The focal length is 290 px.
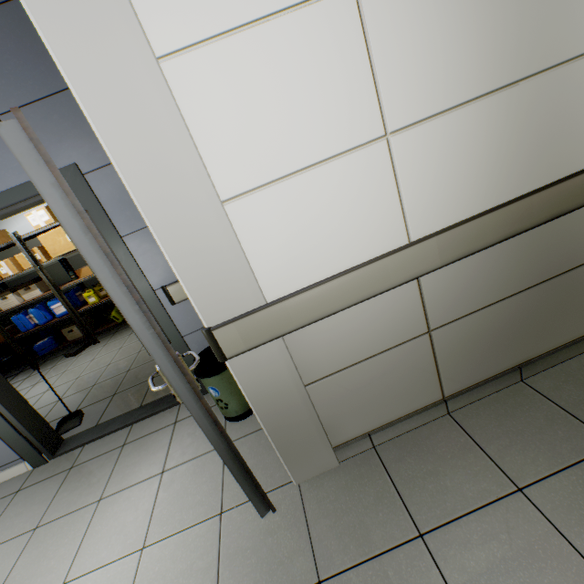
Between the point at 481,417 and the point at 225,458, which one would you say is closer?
the point at 225,458

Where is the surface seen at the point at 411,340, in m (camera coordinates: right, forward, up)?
(0.64, 1.58, -0.26)

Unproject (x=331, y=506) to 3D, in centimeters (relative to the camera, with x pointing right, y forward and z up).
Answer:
(21, 156, -115)

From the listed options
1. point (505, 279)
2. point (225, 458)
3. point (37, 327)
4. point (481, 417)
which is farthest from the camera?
point (37, 327)

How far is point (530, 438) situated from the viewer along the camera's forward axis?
59.4 inches

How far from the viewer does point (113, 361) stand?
177 inches

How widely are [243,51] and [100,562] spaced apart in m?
2.75

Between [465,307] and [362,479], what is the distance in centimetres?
111

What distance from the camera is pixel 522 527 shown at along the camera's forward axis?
1.22 meters

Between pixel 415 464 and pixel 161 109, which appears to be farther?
pixel 415 464

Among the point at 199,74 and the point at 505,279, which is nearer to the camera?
the point at 199,74

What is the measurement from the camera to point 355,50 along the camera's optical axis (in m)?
1.08

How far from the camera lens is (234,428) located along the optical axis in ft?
7.64

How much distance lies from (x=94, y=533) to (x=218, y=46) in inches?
111

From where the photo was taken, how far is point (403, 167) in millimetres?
1260

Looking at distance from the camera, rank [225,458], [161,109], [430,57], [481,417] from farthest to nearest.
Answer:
[481,417] → [225,458] → [430,57] → [161,109]

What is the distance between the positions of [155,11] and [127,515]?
2716mm

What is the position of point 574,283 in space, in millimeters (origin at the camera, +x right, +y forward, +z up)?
(1592, 1646, 49)

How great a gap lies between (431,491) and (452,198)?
143cm

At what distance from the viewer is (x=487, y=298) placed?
158 cm

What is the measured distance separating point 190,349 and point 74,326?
423 centimetres

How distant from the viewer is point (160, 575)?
61.7 inches

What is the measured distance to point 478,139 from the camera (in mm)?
1276
